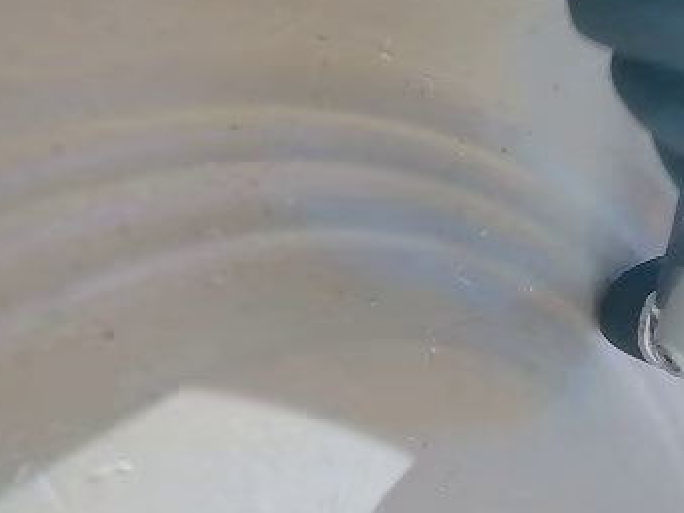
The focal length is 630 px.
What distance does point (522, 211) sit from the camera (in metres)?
0.107

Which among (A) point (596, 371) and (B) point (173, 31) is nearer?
(B) point (173, 31)

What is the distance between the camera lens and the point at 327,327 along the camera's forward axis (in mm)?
95

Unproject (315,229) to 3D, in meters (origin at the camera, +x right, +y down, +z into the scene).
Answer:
(-0.004, -0.004, 0.096)

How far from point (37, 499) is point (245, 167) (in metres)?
0.047

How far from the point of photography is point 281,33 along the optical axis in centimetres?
8.5

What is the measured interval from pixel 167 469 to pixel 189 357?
0.014 m

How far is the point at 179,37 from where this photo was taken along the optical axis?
3.18 inches

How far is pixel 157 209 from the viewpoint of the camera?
85 millimetres

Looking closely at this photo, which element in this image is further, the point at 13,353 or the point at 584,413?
the point at 584,413

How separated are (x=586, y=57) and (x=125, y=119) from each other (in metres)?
0.067

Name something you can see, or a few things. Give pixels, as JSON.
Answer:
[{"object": "plate", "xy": [195, 379]}]

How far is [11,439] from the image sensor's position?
7.6 cm

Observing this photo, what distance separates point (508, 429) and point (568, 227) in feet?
0.125

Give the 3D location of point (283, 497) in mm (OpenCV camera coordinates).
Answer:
(-8, 33, 87)

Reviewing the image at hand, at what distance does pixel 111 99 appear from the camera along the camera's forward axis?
0.080m

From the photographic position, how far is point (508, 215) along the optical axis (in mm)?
107
